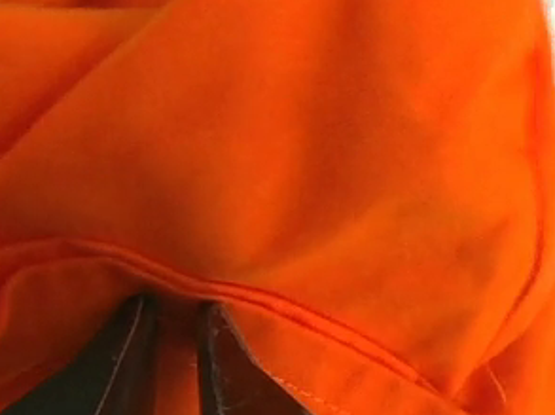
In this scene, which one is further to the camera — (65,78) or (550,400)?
(550,400)

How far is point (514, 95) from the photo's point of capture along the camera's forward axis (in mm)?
168

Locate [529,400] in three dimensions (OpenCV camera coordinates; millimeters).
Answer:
(61, 47, 185)

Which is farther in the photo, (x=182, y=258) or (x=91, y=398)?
(x=182, y=258)

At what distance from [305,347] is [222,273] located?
26mm

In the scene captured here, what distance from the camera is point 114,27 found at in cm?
13.0

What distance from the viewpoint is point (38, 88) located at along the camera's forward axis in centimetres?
12.5

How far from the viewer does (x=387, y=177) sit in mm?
150

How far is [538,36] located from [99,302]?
112 millimetres

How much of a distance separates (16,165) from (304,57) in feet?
0.188

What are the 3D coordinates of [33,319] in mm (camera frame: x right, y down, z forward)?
(-43, 20, 128)

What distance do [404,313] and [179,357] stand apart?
0.165 ft

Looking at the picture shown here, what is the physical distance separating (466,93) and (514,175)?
0.025m

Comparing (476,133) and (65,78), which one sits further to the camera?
(476,133)

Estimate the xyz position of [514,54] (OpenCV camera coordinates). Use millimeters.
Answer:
(51, -33, 164)

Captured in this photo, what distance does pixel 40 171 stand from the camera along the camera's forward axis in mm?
124

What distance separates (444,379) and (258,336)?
4.9 centimetres

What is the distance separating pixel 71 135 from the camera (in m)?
0.125

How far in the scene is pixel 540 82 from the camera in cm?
17.4

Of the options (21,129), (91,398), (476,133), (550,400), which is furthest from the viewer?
(550,400)

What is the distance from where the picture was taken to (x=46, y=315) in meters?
0.129

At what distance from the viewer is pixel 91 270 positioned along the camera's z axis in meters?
0.132

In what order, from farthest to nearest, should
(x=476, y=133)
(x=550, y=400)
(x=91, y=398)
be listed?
(x=550, y=400) > (x=476, y=133) > (x=91, y=398)
